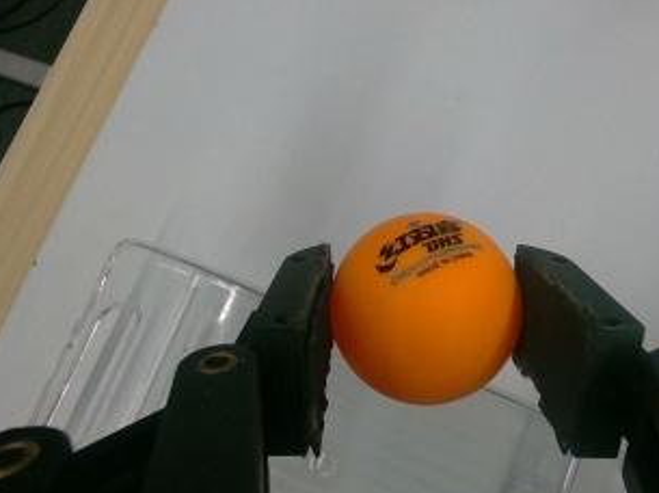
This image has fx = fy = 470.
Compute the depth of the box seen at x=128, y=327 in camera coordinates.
about 32.0 cm

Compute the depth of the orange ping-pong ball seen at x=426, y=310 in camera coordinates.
about 7.6 cm

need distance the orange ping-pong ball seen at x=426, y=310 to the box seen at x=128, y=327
about 30.7 cm

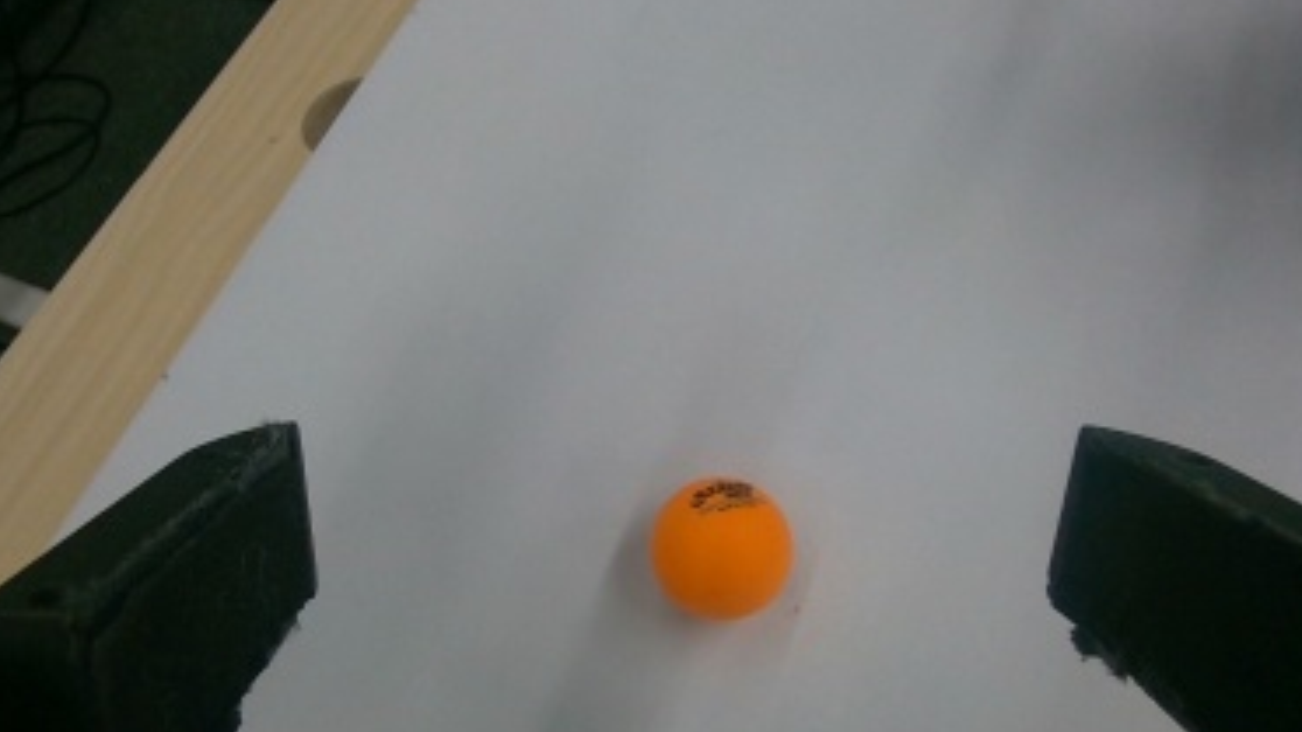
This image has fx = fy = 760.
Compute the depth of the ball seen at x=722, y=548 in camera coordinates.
about 20.7 cm

